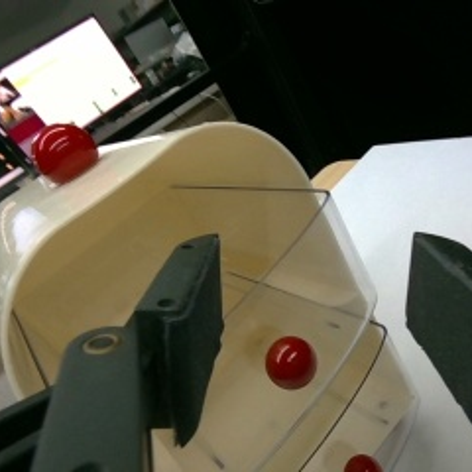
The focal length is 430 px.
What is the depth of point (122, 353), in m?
0.064
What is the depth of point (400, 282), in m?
0.357
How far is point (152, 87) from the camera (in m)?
1.858
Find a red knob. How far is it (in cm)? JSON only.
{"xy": [65, 152], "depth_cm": 17.3}
